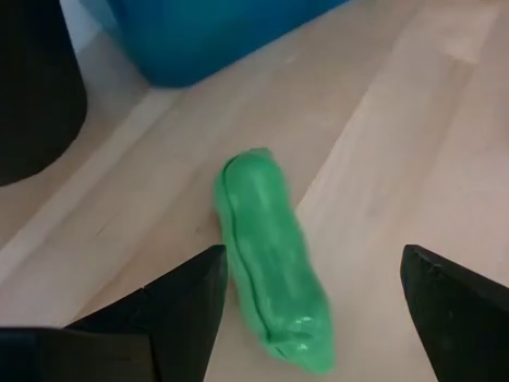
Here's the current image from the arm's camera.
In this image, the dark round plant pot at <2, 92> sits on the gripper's left.
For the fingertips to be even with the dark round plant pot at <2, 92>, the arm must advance 2 centimetres.
